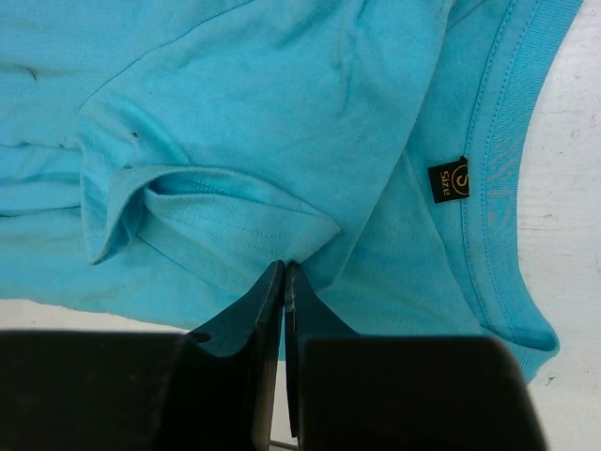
Is the camera closer to pixel 560,158 than to pixel 44,178?
=> Yes.
pixel 575,108 vs pixel 476,328, which is further away
=> pixel 476,328
Could you check which is nearer to the camera, pixel 115,265 or pixel 362,114?
=> pixel 362,114
Depth of pixel 437,161 from the viewer, in metres?
=> 0.160
